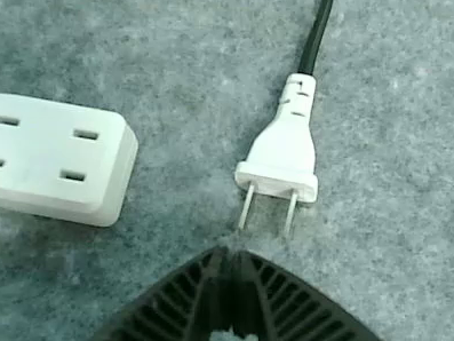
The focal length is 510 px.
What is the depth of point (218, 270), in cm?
11.5
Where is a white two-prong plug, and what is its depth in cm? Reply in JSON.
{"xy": [279, 166], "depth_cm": 14.5}
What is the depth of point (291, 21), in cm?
17.4
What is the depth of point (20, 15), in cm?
17.1
